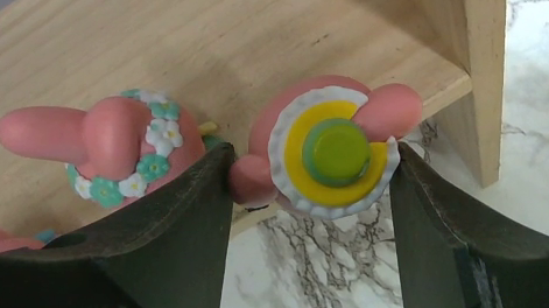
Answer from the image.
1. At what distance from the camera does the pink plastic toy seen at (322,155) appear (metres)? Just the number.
0.110
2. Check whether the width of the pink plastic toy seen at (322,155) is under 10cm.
Yes.
